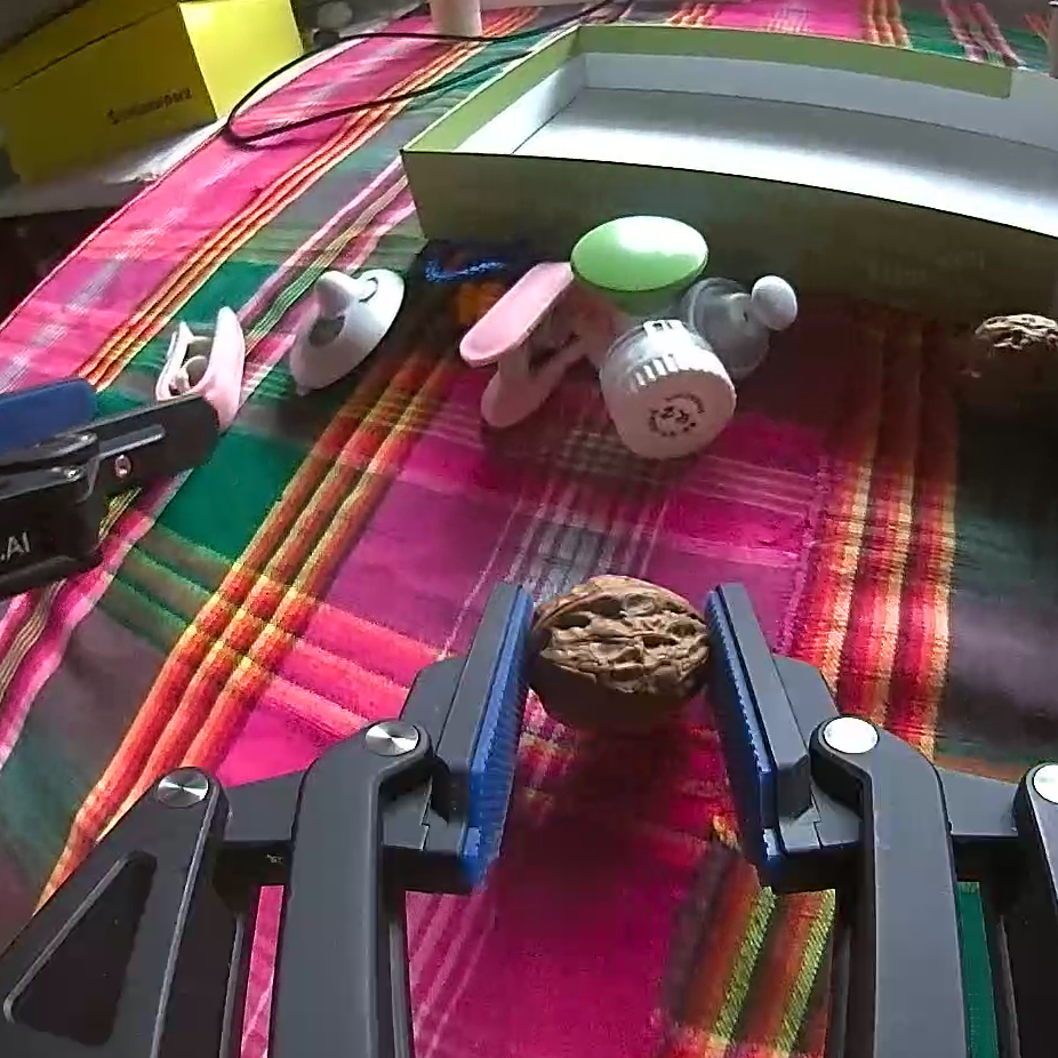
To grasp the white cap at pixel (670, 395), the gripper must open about 1 inch.
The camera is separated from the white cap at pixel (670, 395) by 6 inches.
